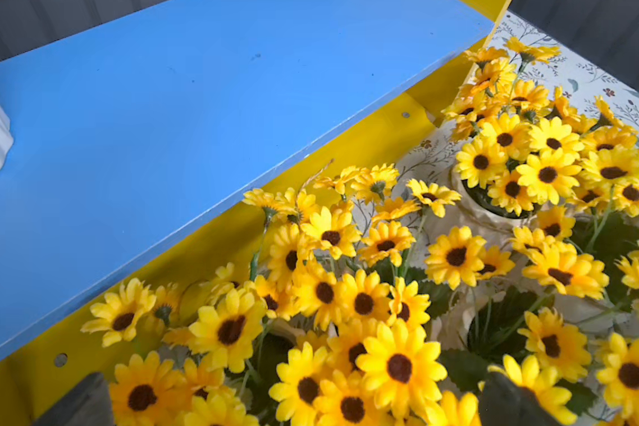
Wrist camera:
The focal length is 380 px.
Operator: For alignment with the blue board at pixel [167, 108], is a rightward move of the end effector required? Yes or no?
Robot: no
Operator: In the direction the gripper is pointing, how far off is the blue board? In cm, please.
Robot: 20.5cm
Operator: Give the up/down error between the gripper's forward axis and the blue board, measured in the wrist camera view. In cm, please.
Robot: up by 0.5cm
